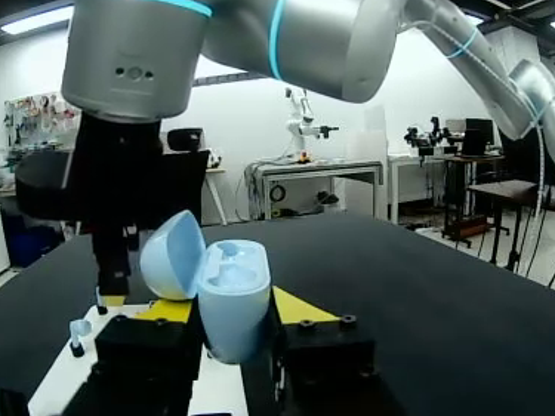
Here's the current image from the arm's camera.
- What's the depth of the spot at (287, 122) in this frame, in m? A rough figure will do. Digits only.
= 2.77
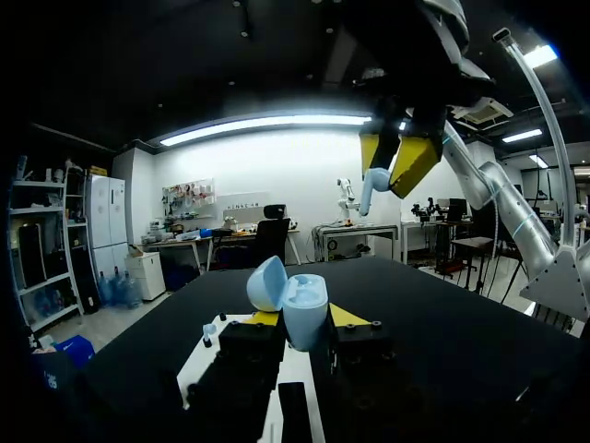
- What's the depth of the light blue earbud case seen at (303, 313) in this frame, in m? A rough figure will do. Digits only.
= 0.08
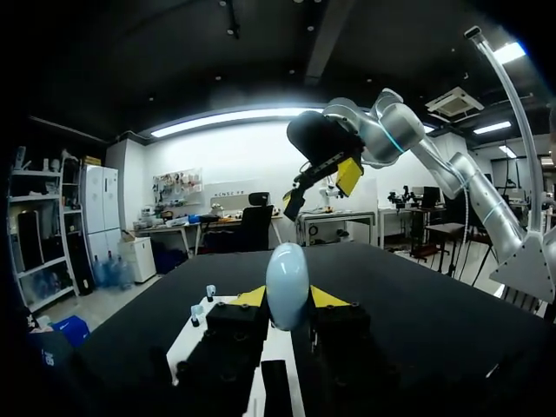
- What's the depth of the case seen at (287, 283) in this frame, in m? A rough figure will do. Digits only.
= 0.09
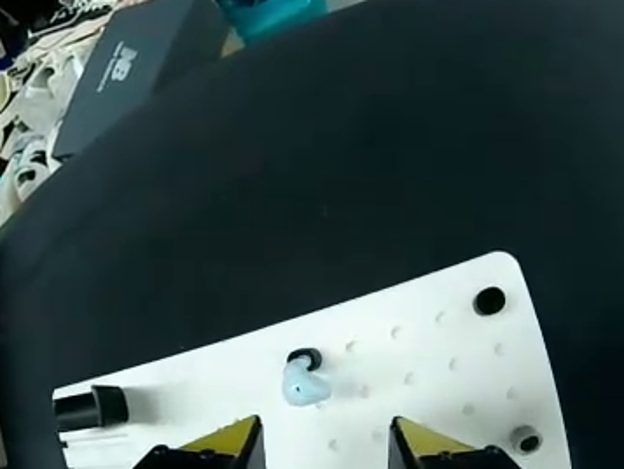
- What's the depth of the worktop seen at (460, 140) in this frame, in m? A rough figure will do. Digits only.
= 0.17
